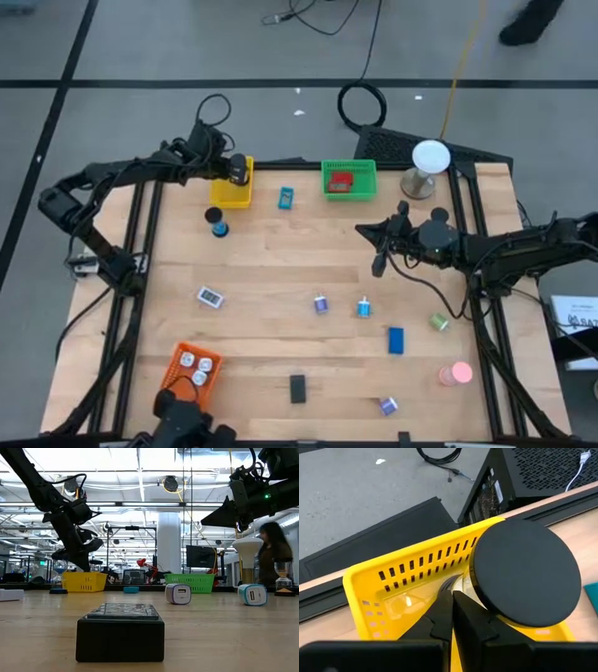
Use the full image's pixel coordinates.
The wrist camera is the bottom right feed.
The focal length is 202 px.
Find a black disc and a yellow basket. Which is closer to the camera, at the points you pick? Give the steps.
Black disc: pixel (524, 575), depth ≈ 8.0 cm
Yellow basket: pixel (412, 566), depth ≈ 14.3 cm
Depths: 8.0 < 14.3
Closer: black disc
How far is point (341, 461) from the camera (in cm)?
110.0
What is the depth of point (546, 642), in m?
0.037
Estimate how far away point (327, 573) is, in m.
0.482
